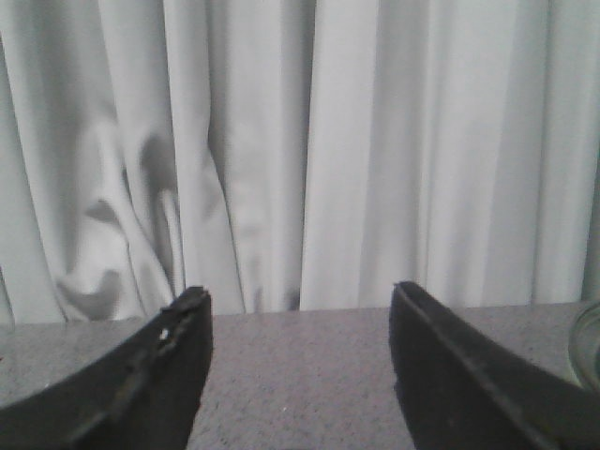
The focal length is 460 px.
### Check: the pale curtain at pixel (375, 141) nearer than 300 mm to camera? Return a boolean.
false

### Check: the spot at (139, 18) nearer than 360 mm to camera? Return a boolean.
false

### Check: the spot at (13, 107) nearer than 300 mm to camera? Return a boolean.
false

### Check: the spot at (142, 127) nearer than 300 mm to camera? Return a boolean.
false

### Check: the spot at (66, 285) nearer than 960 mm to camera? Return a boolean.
true

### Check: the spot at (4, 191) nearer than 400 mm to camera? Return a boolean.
false

